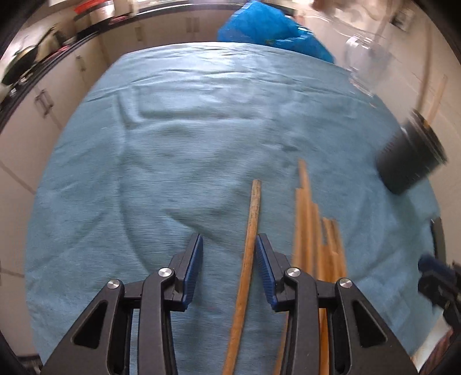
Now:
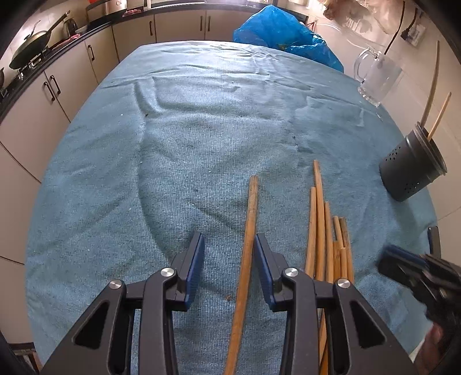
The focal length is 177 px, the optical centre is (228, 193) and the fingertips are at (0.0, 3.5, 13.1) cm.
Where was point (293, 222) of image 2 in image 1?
[276, 228]
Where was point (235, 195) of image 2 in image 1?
[212, 204]
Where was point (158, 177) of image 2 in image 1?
[137, 190]
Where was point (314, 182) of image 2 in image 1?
[300, 182]
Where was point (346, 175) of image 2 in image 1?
[337, 172]
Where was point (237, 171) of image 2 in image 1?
[215, 178]
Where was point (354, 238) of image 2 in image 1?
[348, 239]
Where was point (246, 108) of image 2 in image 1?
[226, 110]
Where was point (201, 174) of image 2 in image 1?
[177, 184]
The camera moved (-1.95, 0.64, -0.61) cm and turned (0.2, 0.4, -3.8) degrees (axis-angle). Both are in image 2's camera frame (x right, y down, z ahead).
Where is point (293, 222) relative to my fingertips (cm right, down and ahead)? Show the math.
Same point in image 1: (276, 228)
Lens distortion: small
Without the rotation = (276, 228) rotated by (-0.2, -0.4, 3.8) degrees = (272, 232)
Disparity in x = 272 - 293 = -21 px
Pixels from centre = 272 - 228 = 44 px
Depth = (focal length * move right - pixels from centre * move ahead) / disparity = (177 * (-1.95) - 44 * (-0.61)) / (-21) = (-345.15 - (-26.84)) / (-21) = -318.31 / (-21) = 15.2 cm
Right of the camera ≈ 5.8 cm
Down from the camera ≈ 2.6 cm
From the fingertips = (right, down, depth) - fingertips = (5.8, 2.6, 15.2) - (0.0, 3.5, 13.1) = (5.8, -0.9, 2.1) cm
Between the fingers? no
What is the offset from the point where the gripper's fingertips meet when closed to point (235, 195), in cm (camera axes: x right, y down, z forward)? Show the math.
Same point in image 1: (212, 204)
Lens distortion: small
Without the rotation = (212, 204) rotated by (-0.2, -0.4, 3.8) degrees = (210, 204)
Disparity in x = 210 - 235 = -25 px
Pixels from centre = 210 - 228 = -18 px
Depth = (focal length * move right - pixels from centre * move ahead) / disparity = (177 * (-1.95) - (-18) * (-0.61)) / (-25) = (-345.15 - 10.98) / (-25) = -356.13 / (-25) = 14.2 cm
Right of the camera = (x - centre x) * depth / focal length = (235 - 228) * 14.2 / 177 = 0.6 cm
Down from the camera = (y - centre y) * depth / focal length = (195 - 193) * 14.2 / 177 = 0.2 cm
From the fingertips = (right, down, depth) - fingertips = (0.6, 0.2, 14.2) - (0.0, 3.5, 13.1) = (0.6, -3.3, 1.1) cm
Between the fingers? no
